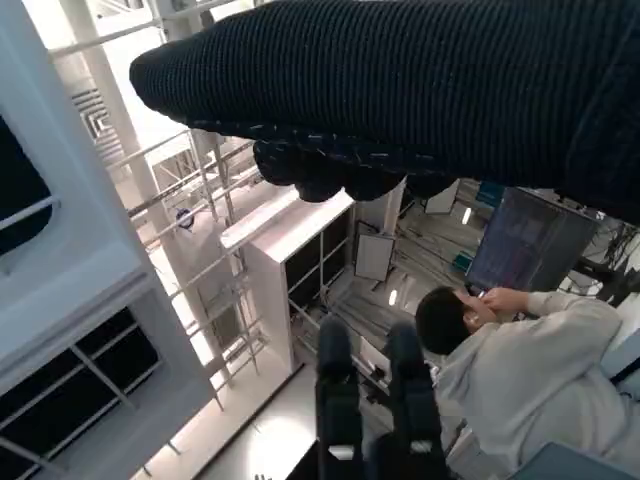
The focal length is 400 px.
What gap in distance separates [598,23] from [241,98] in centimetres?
5.8

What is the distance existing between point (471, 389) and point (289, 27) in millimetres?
1059

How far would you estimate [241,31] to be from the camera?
0.077 metres

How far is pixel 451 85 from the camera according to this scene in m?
0.063

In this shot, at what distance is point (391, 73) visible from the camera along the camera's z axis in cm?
6.6

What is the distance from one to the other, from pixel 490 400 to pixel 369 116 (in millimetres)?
1029

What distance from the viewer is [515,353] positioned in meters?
0.920

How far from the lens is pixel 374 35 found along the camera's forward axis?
2.61 inches

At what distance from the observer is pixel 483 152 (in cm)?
6.5

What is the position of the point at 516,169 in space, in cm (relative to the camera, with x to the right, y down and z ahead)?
(3.1, -1.1, 6.3)

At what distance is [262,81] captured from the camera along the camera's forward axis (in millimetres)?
76

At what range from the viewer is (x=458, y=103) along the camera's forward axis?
0.207 feet

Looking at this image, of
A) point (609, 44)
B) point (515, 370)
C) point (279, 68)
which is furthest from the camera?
point (515, 370)

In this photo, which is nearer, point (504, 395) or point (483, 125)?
point (483, 125)

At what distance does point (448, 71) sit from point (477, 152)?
0.54 inches

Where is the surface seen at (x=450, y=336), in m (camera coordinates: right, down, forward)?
(0.372, 0.277, 1.135)

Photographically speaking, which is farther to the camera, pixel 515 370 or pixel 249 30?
pixel 515 370

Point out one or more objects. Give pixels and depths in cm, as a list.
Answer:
- person (521, 365): 89.9 cm
